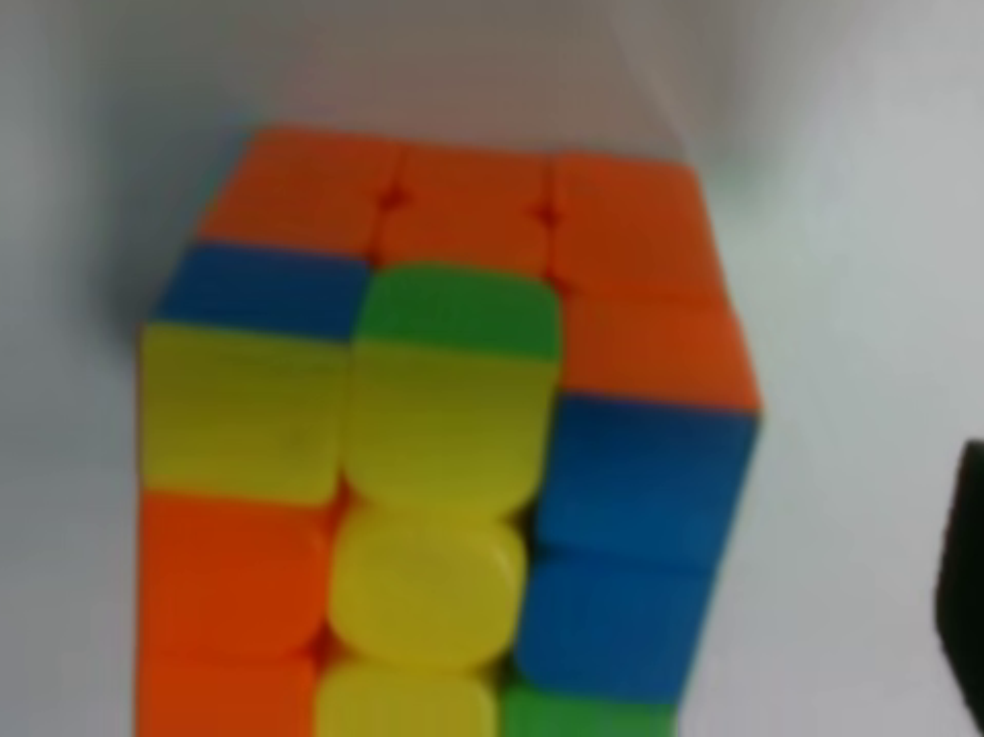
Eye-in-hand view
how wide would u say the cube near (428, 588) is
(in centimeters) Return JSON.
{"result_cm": 2.0}
